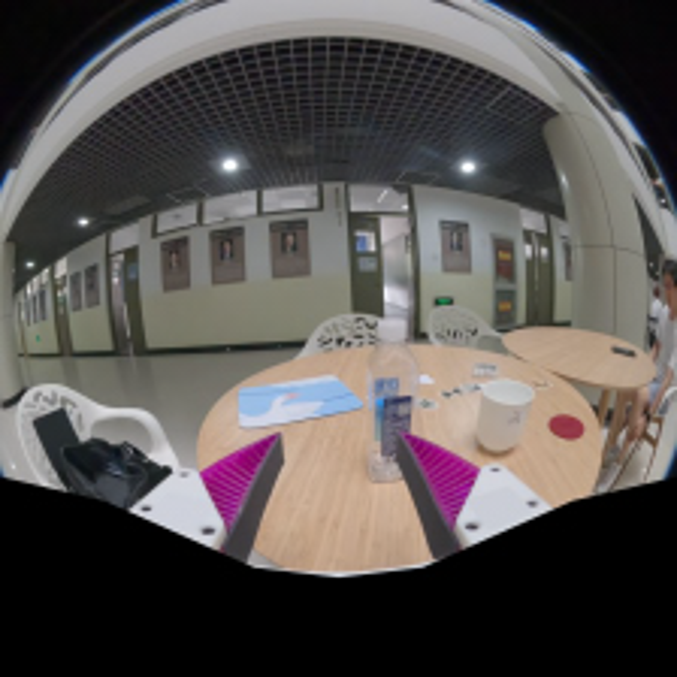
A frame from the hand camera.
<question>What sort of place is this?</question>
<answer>An indoor hallway with seating</answer>
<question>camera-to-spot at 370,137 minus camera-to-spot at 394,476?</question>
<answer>Roughly 190.5 cm</answer>
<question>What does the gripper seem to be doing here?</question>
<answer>It seems to be reaching for the plastic bottle to grasp it.</answer>
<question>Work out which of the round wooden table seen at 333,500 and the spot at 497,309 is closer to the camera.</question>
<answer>The round wooden table seen at 333,500</answer>
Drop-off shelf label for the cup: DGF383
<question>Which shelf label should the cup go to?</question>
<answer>The cup should go to the shelf labelled DGF383.</answer>
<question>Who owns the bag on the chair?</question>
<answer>I can't tell from the photo.</answer>
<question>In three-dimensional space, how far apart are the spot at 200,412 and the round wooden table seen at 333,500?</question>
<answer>Roughly 238.0 cm</answer>
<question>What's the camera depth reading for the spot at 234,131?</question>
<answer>Roughly 176.3 cm</answer>
